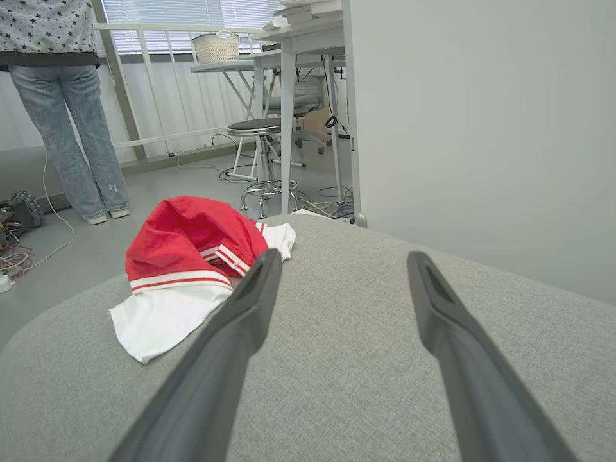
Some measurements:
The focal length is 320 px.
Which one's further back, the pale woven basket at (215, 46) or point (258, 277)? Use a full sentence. Of the pale woven basket at (215, 46) and point (258, 277), the one with the larger depth is the pale woven basket at (215, 46).
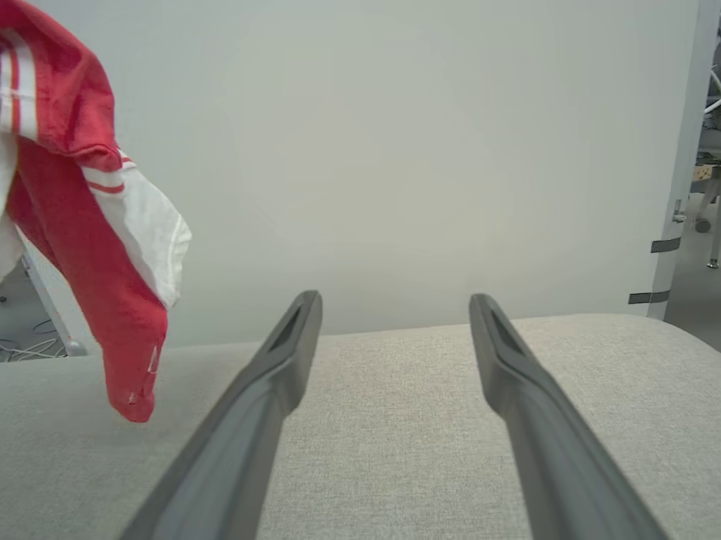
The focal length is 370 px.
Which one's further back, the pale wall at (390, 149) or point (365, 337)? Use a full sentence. Of the pale wall at (390, 149) and point (365, 337), the one with the larger depth is the pale wall at (390, 149).
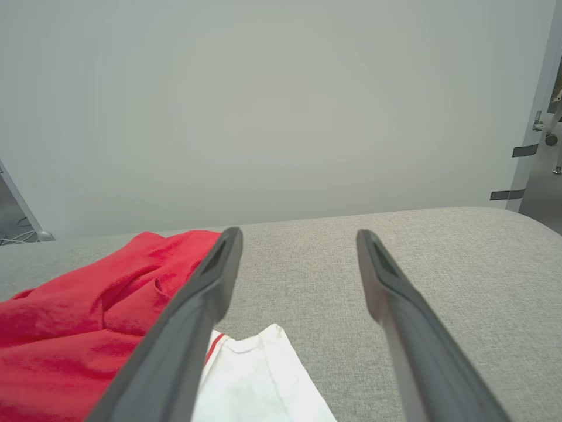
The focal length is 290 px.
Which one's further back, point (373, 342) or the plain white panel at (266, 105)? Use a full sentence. Of point (373, 342) and the plain white panel at (266, 105), the one with the larger depth is the plain white panel at (266, 105).
